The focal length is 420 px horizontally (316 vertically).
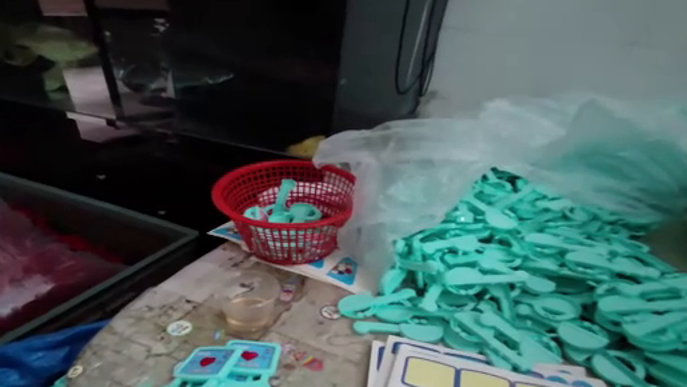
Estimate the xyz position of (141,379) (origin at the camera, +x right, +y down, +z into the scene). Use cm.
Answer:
(-18.8, 22.9, 34.4)

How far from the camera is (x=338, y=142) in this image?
52.2 cm

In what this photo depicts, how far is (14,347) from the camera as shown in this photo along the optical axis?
432 millimetres

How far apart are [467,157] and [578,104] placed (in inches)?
6.73

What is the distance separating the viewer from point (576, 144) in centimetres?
58.7

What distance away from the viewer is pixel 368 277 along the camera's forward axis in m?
0.514

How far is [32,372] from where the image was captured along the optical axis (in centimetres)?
43.8

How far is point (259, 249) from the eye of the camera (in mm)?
550

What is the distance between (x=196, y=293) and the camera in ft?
1.564

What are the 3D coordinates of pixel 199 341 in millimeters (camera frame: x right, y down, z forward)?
(-150, 205, 398)

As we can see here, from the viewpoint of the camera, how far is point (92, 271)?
86.2 cm

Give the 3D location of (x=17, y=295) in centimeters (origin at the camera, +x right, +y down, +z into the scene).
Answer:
(-63.6, 26.2, 74.3)

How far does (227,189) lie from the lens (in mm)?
518

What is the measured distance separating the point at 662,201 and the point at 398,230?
0.465 meters
